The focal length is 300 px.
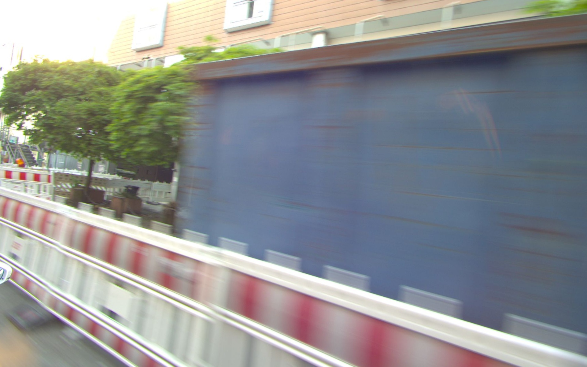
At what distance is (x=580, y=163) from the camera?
1.16 metres

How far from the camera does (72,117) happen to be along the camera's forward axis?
9078 mm

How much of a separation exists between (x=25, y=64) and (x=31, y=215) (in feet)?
34.1

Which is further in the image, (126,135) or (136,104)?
(126,135)

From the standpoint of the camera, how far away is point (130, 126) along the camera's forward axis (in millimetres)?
6547

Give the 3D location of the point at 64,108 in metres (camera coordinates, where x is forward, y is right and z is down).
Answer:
(9.22, -7.04, -2.45)

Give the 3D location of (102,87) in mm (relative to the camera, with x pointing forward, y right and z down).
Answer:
(10099, -6448, -3355)

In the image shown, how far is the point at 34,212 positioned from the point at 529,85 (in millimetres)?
4600

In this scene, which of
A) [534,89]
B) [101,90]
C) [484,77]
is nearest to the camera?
[534,89]

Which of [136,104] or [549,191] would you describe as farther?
[136,104]

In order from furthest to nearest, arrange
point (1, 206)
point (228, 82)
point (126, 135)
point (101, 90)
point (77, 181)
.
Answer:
point (77, 181), point (101, 90), point (126, 135), point (1, 206), point (228, 82)

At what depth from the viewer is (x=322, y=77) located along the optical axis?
57.7 inches

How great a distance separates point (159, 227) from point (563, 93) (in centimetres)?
924

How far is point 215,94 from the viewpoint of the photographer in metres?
2.11

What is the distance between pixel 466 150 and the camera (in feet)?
4.56

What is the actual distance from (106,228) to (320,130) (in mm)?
7839

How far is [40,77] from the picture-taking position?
9.32 m

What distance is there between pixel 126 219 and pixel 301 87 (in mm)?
9368

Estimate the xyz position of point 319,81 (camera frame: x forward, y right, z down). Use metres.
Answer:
(1.50, 0.12, -0.53)

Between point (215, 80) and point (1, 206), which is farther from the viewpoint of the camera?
point (1, 206)

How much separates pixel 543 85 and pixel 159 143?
5.80 metres

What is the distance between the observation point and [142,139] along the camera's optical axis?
5.76m

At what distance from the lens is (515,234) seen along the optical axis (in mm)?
1215
